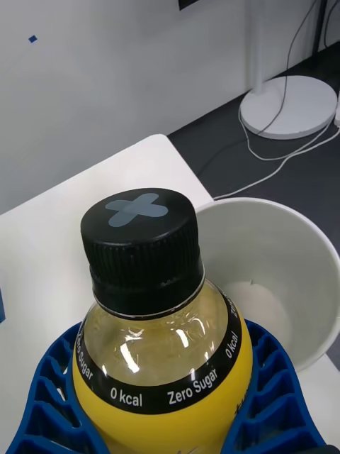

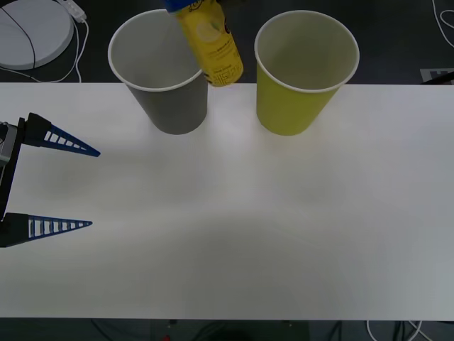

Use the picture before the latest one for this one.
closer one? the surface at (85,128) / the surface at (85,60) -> The closer one is the surface at (85,60).
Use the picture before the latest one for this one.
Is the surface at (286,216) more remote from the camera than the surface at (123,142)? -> No.
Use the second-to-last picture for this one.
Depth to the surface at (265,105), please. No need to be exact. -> About 179 centimeters.
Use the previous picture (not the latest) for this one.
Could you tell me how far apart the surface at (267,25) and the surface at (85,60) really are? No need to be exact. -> Looks like 111 centimeters.
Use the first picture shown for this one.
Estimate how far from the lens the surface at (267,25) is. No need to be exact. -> That's 165 centimeters.
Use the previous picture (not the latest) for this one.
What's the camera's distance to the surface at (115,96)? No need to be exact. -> It's 155 centimeters away.
